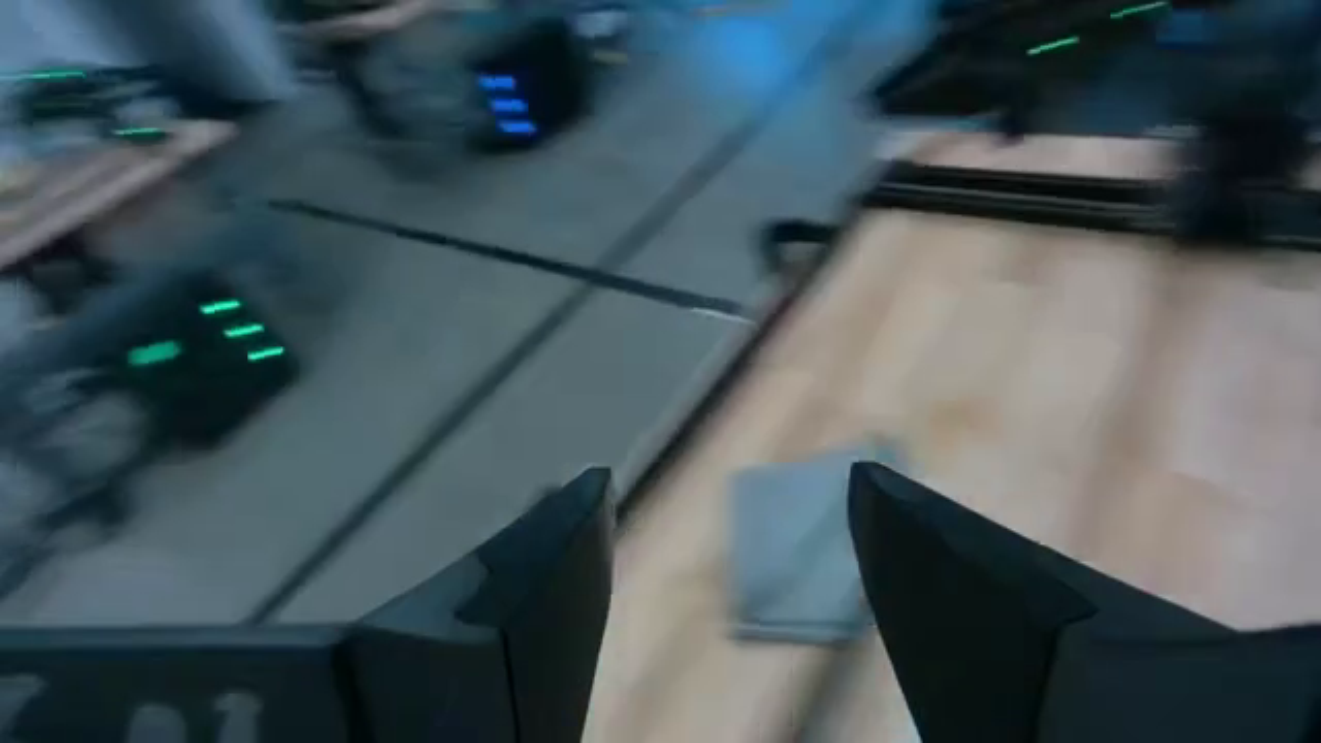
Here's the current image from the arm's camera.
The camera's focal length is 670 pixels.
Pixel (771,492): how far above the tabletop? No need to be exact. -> approx. 2 cm
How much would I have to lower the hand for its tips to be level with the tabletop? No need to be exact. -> approx. 41 cm
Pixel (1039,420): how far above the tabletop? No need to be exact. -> approx. 0 cm
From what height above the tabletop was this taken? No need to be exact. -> approx. 50 cm
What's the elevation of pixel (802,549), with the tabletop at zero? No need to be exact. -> approx. 2 cm
